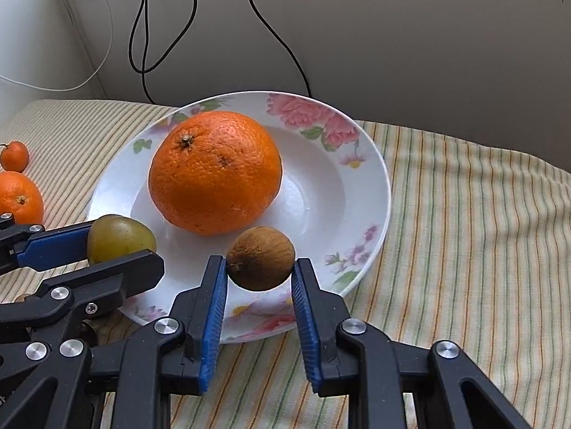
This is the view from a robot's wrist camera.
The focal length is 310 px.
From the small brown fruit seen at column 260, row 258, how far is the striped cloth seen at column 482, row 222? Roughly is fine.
Straight line: 15 cm.
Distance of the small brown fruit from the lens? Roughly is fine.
I'd estimate 11 cm.
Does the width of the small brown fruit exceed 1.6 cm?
Yep
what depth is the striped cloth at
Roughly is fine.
Roughly 16 cm from the viewpoint.
